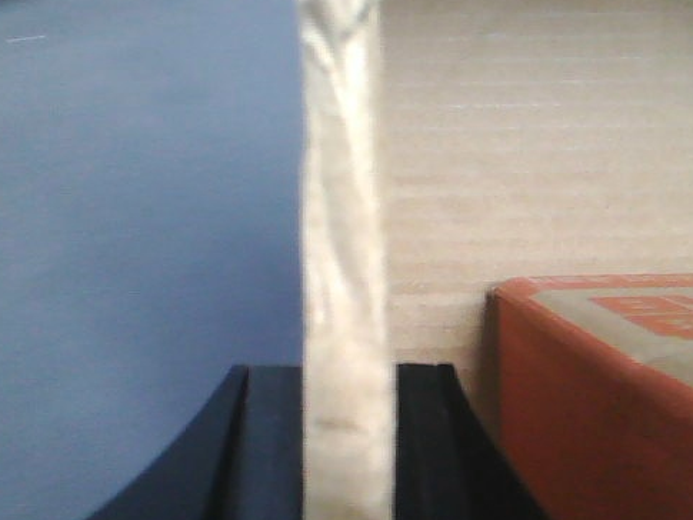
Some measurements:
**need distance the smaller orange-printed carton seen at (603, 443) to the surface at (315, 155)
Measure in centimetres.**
approx 10.2 centimetres

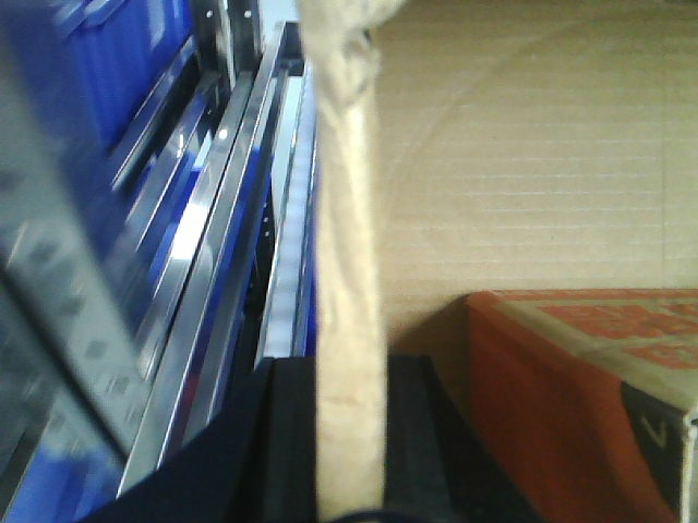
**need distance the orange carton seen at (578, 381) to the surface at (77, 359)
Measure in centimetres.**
approx 33.3 centimetres

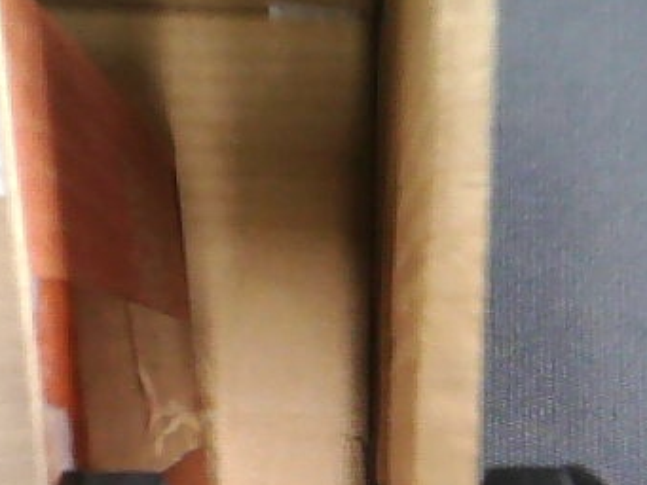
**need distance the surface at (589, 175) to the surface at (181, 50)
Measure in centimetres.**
approx 13.1 centimetres

